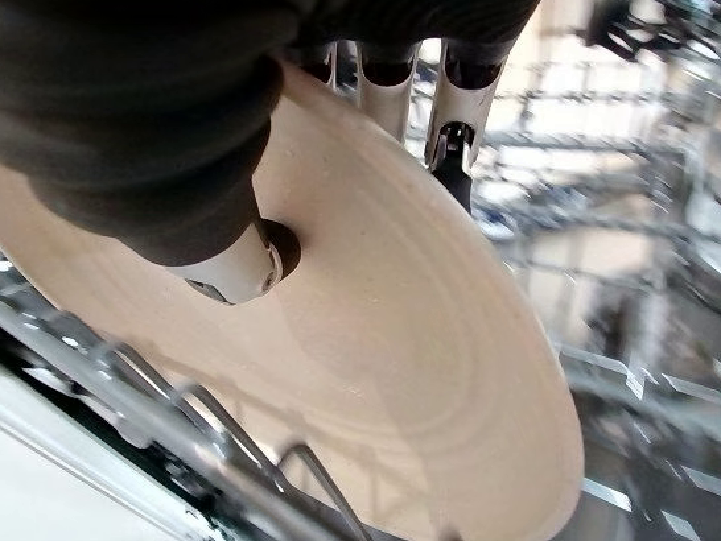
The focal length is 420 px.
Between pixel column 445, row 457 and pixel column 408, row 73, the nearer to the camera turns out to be pixel column 408, row 73.
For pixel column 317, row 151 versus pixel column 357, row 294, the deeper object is pixel column 357, row 294.
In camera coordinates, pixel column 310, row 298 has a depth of 13.1 cm.
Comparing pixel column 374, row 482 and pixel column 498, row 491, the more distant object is pixel column 374, row 482.
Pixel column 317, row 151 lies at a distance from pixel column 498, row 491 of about 11.6 cm.
